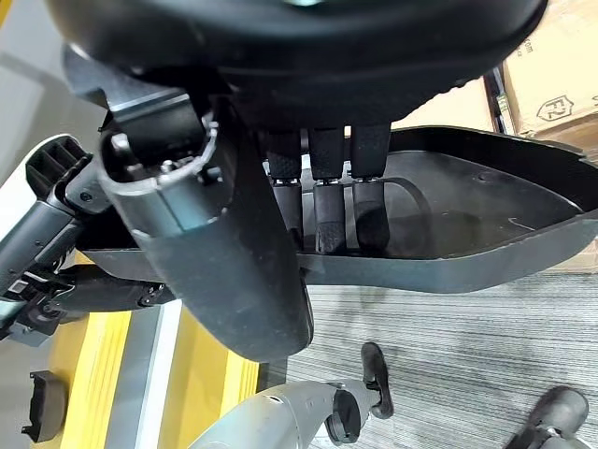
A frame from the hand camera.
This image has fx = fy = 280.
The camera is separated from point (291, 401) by 0.396 m.
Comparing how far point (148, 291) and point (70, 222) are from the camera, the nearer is point (70, 222).
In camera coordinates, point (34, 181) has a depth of 0.140 m.
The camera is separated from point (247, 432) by 0.326 m.
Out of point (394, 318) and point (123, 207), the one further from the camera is point (394, 318).
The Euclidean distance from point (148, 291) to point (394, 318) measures 0.682 m.
